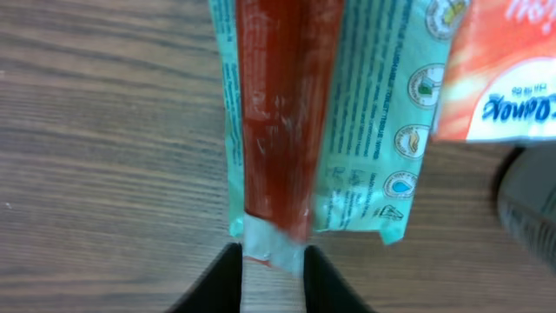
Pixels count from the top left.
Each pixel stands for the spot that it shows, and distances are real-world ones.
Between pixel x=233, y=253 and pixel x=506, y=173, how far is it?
About 12.6 centimeters.

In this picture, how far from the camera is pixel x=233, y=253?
About 8.3 centimeters.

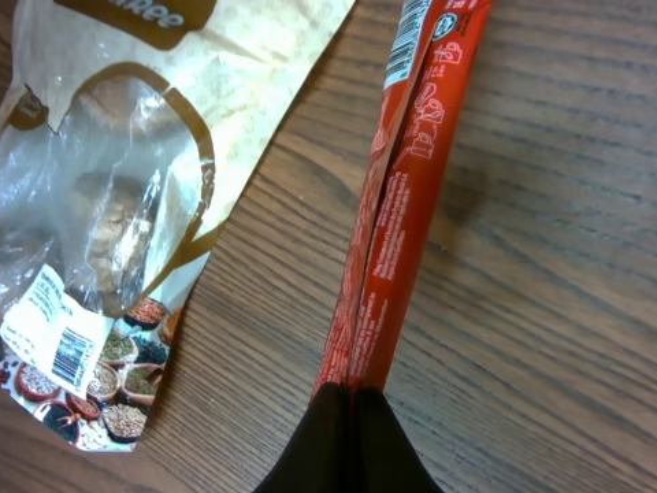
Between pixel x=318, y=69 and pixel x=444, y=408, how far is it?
About 13.5 centimeters.

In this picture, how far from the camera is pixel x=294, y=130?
About 17.4 centimeters.

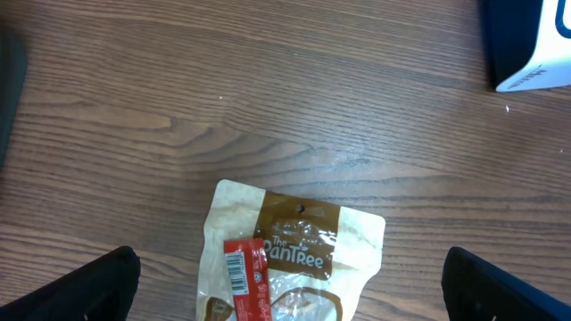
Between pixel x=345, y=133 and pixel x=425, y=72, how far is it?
About 9.7 centimeters.

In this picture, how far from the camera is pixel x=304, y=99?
About 27.1 centimeters.

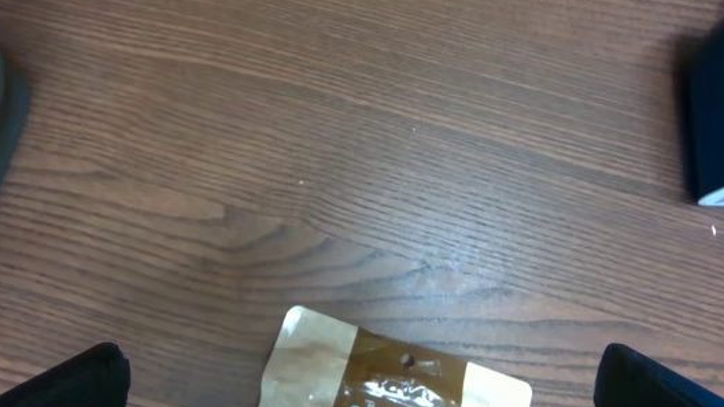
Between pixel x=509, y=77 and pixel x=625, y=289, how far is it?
About 15.8 centimeters.

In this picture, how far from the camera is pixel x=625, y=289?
About 28.5 centimeters.

